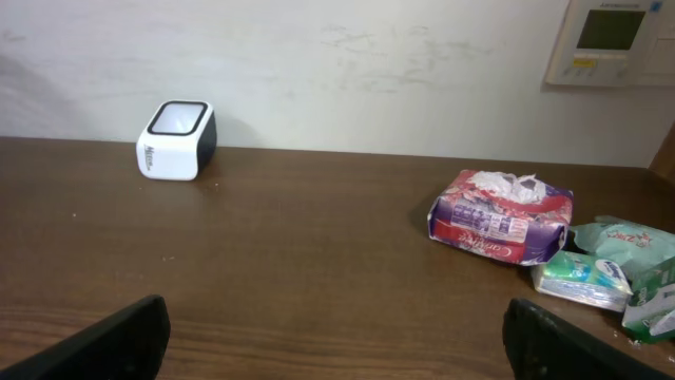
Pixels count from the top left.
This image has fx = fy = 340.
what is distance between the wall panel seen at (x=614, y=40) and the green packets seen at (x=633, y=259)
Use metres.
roughly 0.371 metres
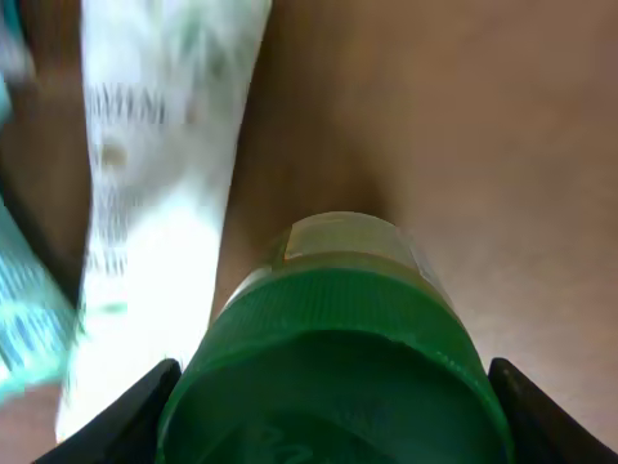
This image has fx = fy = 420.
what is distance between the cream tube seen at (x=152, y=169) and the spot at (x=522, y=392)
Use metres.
roughly 0.117 metres
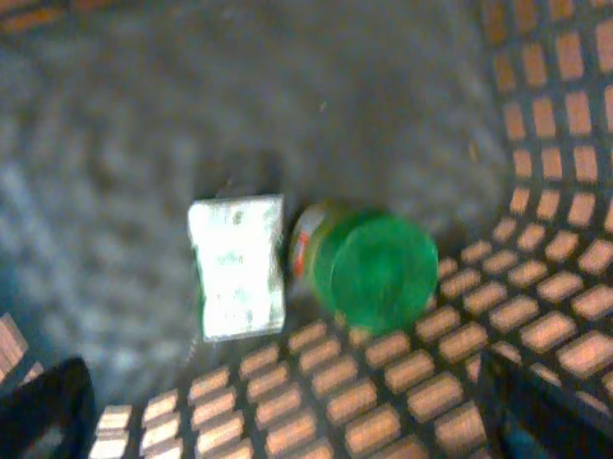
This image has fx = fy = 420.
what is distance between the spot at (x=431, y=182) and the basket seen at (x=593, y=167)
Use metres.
roughly 0.101 metres
